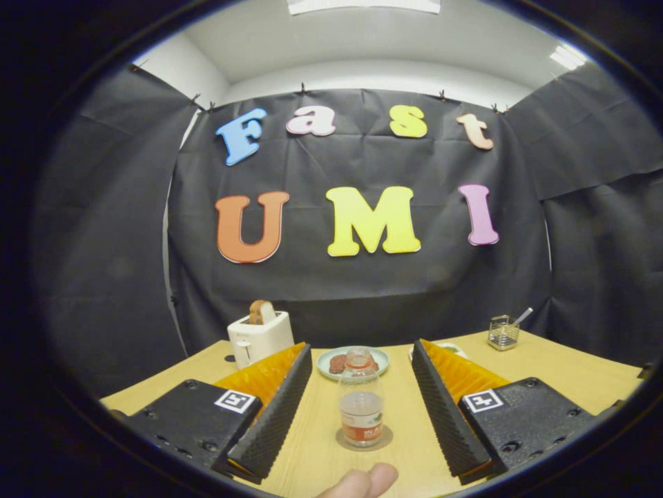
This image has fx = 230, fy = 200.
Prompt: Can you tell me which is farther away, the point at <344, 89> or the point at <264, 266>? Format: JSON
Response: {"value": "point at <344, 89>"}

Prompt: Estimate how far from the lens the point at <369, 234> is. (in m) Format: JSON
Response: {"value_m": 0.798}

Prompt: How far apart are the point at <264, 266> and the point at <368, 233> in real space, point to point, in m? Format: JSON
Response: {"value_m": 0.402}

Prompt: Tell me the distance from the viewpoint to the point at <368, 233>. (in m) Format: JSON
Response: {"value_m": 0.799}

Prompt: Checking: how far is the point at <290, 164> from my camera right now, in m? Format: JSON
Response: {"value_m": 0.862}

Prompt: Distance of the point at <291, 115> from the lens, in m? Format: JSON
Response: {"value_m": 0.911}

